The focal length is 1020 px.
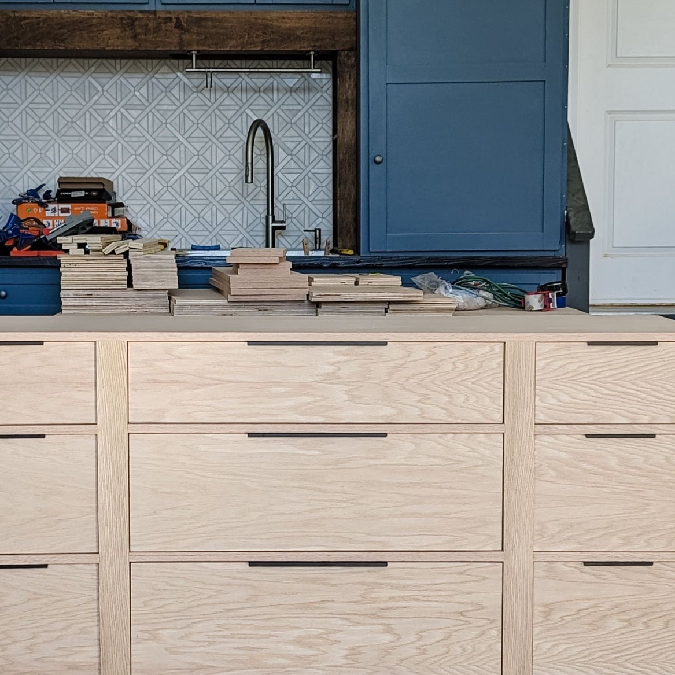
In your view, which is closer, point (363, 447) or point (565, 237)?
point (363, 447)

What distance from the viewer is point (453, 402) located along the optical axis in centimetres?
209

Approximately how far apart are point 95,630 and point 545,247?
2501mm

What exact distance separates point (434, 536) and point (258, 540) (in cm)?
36

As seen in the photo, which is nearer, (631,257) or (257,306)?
(257,306)

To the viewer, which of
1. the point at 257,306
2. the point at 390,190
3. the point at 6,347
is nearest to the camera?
the point at 6,347

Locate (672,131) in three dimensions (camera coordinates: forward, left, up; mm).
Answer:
(4800, -1555, 959)

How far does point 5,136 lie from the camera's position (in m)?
4.39

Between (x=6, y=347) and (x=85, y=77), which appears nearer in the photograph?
(x=6, y=347)

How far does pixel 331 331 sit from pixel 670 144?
326 centimetres

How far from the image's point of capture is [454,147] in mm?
3962

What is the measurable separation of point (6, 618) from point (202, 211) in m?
2.68

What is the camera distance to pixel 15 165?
14.4 feet

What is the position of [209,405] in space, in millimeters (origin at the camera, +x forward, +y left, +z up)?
(2068, 260, -139)

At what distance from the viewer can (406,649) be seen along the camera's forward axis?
211 cm

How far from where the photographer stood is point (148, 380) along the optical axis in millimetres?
2058

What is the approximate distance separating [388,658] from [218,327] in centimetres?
77

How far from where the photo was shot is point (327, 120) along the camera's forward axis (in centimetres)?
449

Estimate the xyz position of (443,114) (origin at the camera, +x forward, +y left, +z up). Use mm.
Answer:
(3948, -406, 858)

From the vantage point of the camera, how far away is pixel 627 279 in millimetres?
4887

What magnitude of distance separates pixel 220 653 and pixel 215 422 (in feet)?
1.58

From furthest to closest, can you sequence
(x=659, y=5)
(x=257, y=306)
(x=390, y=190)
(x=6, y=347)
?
(x=659, y=5), (x=390, y=190), (x=257, y=306), (x=6, y=347)

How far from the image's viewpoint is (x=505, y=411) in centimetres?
210
